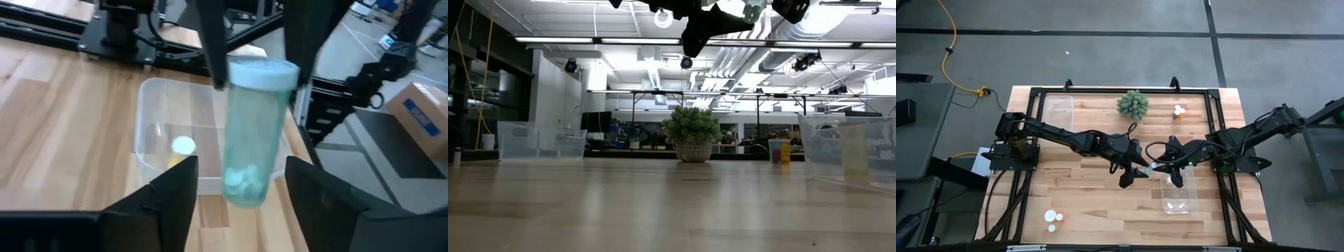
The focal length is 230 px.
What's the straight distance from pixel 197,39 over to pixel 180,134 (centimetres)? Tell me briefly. Measured point to point, pixel 197,39 and pixel 180,134 are 26.2 cm apart.
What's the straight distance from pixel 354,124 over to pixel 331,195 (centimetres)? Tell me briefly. Measured point to point, pixel 354,124 and pixel 331,195 are 248.3 cm apart.
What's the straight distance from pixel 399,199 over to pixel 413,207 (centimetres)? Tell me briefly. Measured point to point, pixel 399,199 and pixel 413,207 are 11.3 cm apart.
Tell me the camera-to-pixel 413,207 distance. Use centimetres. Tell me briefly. Pixel 413,207 lies at roughly 171.3 cm from the camera.
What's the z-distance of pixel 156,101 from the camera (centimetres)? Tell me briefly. The depth of pixel 156,101 is 37.6 cm.
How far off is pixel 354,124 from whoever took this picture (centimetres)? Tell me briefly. Pixel 354,124 lies at roughly 221.9 cm from the camera.
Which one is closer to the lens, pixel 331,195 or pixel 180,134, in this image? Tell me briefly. Comparing how far pixel 331,195 and pixel 180,134 are from the camera, the nearer is pixel 331,195.
